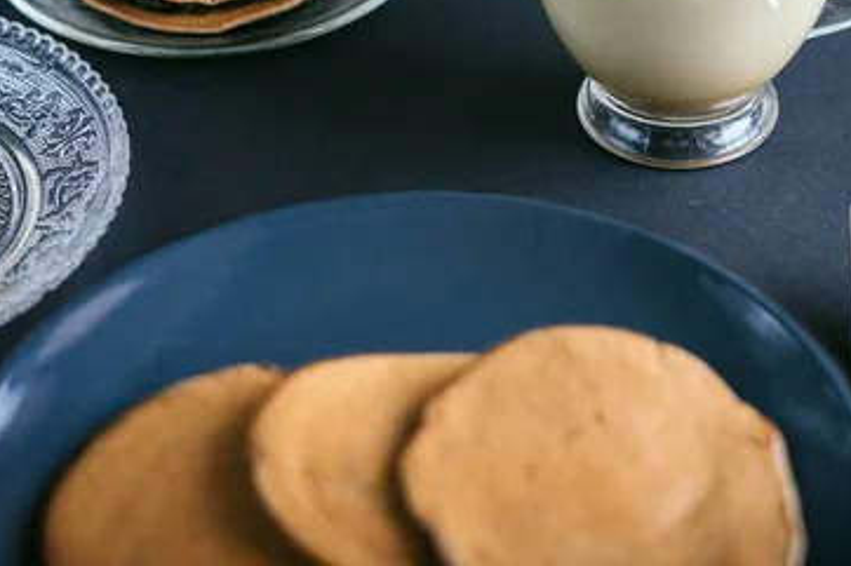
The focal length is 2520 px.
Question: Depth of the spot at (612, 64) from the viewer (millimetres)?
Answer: Around 665 millimeters.

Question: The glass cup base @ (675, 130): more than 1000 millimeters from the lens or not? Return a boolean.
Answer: False

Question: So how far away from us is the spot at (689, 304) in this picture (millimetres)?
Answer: About 601 millimeters.

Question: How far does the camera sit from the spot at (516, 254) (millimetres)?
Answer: Approximately 616 millimeters.

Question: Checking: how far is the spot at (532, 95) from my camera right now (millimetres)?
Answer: Its depth is about 708 millimeters.

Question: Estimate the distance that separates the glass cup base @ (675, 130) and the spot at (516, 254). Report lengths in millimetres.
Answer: I get 89 millimeters.

